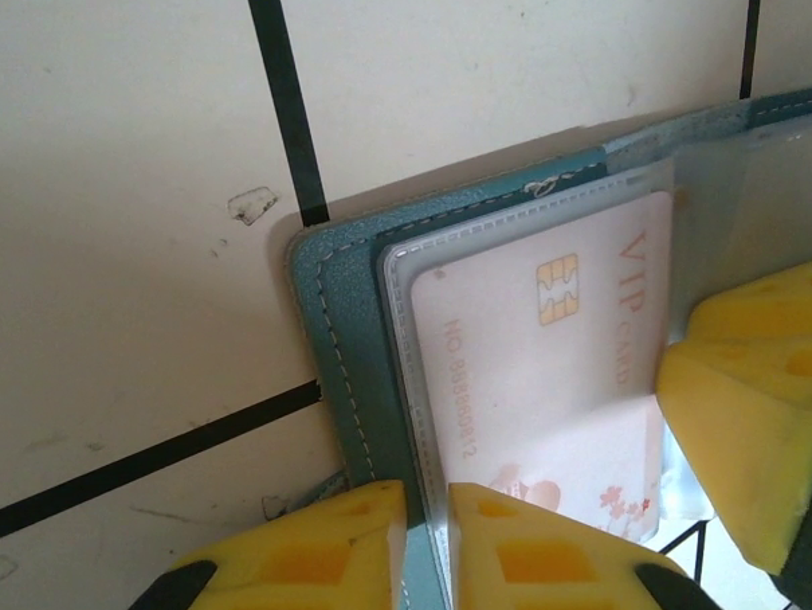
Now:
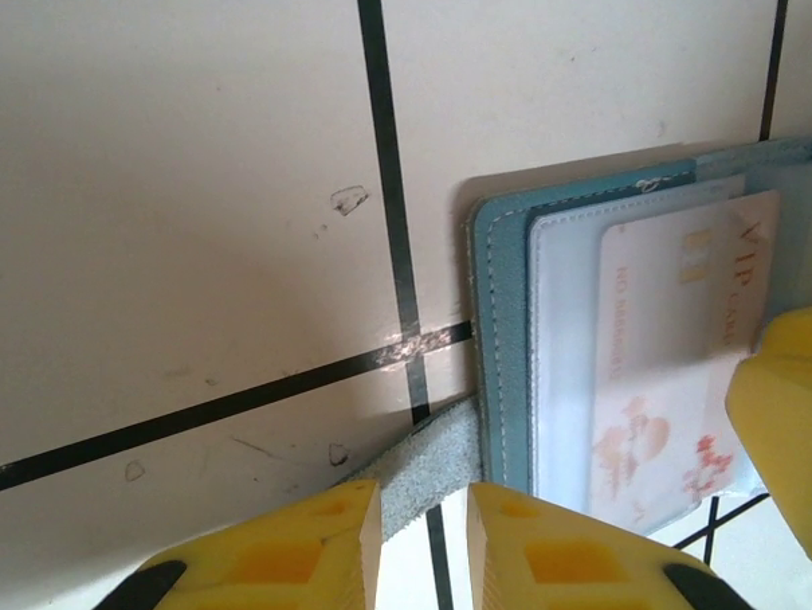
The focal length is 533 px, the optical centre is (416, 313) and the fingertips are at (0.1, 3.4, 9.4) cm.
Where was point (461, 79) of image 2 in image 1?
[383, 45]
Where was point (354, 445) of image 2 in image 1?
[292, 494]
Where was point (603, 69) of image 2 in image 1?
[560, 25]
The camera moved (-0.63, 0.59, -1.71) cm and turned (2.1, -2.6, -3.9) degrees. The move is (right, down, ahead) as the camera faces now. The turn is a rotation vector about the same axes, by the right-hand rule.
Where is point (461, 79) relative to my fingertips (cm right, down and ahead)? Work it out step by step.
Same point in image 1: (383, 45)
Lens distortion: small
Corrected for the turn = (383, 45) rotated by (-2.1, 2.6, 3.9) degrees = (425, 69)
Parallax in x = 425 − 461 = -36 px
Pixels from centre = 425 − 416 = 9 px
Depth = (focal length × move right − pixels from centre × move ahead) ÷ parallax = (533 × (-0.63) − 9 × (-1.71)) ÷ (-36) = (-335.79 − (-15.39)) ÷ (-36) = -320.4 ÷ (-36) = 8.9 cm
Right of the camera = (x − centre x) × depth ÷ focal length = (461 − 416) × 8.9 ÷ 533 = 0.8 cm
Down from the camera = (y − centre y) × depth ÷ focal length = (79 − 313) × 8.9 ÷ 533 = -3.9 cm
From the fingertips = (right, down, depth) − fingertips = (0.8, -3.9, 8.9) − (0.1, 3.4, 9.4) = (0.7, -7.3, -0.5) cm
Would the fingertips close on that exact spot? no
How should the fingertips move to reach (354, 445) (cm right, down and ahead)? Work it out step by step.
Same point in image 1: (292, 494)
Lens distortion: small
Corrected for the turn = (292, 494) rotated by (-2.1, 2.6, 3.9) degrees = (303, 506)
Parallax in y = 506 − 445 = 61 px
Pixels from centre = 506 − 313 = 193 px
Depth = (focal length × move down − pixels from centre × move ahead) ÷ parallax = (533 × 0.59 − 193 × (-1.71)) ÷ 61 = (314.47 − (-330.03)) ÷ 61 = 644.5 ÷ 61 = 10.6 cm
Right of the camera = (x − centre x) × depth ÷ focal length = (354 − 416) × 10.6 ÷ 533 = -1.2 cm
Down from the camera = (y − centre y) × depth ÷ focal length = (445 − 313) × 10.6 ÷ 533 = 2.6 cm
From the fingertips = (right, down, depth) − fingertips = (-1.2, 2.6, 10.6) − (0.1, 3.4, 9.4) = (-1.3, -0.8, 1.2) cm
Would the fingertips close on that exact spot? maybe
